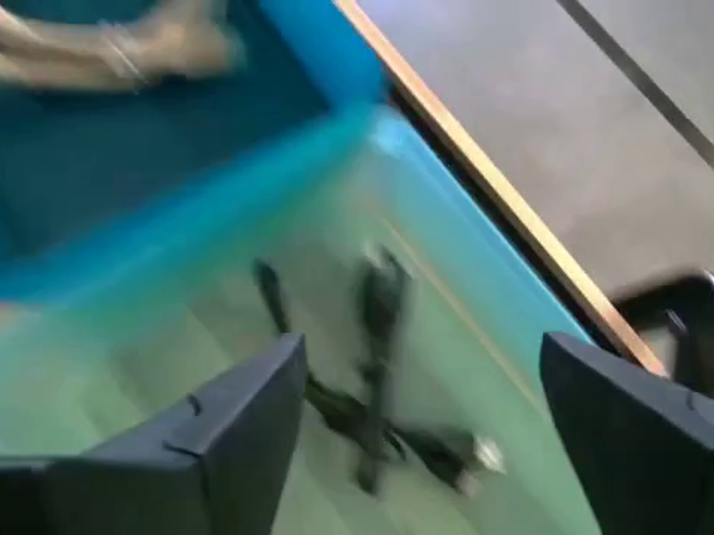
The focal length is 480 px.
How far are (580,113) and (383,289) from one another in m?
1.48

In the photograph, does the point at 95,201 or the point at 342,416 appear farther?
the point at 95,201

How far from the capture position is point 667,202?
4.562 feet

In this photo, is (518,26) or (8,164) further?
(518,26)

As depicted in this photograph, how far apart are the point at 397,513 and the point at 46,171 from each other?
24.1cm

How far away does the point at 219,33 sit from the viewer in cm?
27.2

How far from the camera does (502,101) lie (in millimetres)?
1426

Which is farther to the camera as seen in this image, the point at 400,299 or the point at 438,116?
the point at 438,116

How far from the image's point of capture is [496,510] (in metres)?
0.23

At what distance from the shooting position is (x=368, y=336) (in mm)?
242

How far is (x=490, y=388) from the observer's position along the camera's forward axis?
24.4cm

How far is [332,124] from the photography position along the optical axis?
0.670ft

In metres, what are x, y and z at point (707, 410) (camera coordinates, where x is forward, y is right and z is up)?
(0.065, 0.050, -0.020)

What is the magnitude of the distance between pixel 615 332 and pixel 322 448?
0.17 meters

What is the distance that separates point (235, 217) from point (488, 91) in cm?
141.0

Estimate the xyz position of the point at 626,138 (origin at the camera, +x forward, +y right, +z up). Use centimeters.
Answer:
(144.4, 84.0, 40.0)

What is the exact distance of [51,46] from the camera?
24.0 cm

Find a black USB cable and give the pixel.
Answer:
[380, 369]
